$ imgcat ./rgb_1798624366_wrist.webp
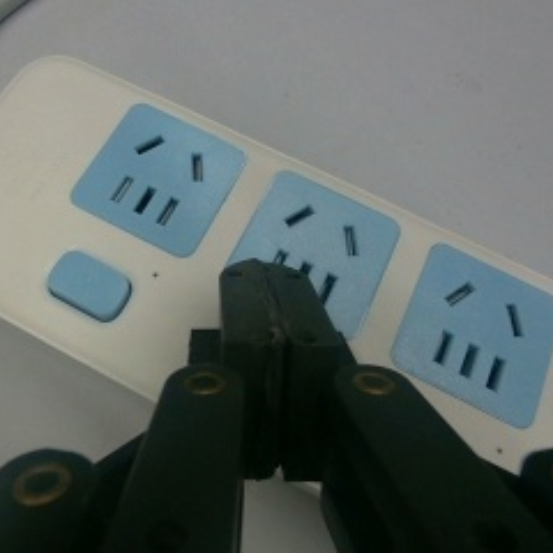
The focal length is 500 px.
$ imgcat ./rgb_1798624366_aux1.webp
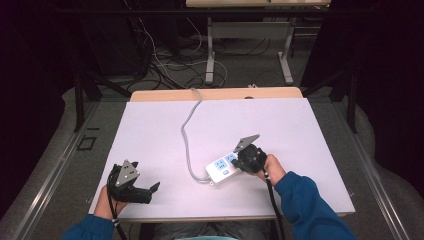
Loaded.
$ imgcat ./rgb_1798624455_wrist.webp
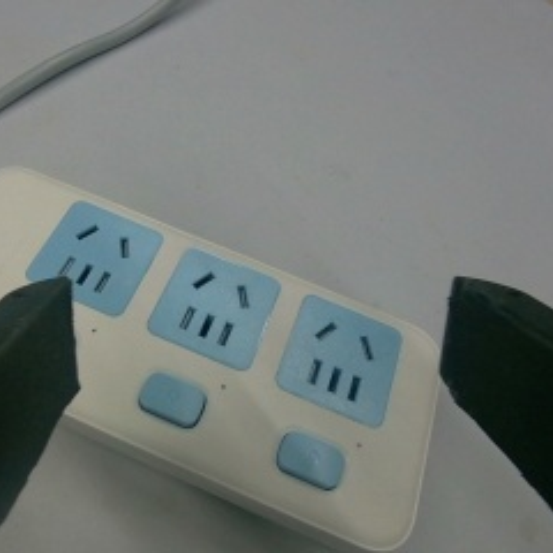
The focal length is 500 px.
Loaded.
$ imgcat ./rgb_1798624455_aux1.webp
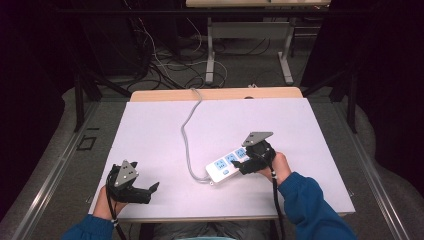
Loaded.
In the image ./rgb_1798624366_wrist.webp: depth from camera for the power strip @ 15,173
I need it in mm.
123

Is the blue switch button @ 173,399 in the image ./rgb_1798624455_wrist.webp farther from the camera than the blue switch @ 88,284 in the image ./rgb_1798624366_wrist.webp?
Yes

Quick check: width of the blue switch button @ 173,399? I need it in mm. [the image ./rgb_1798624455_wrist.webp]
12

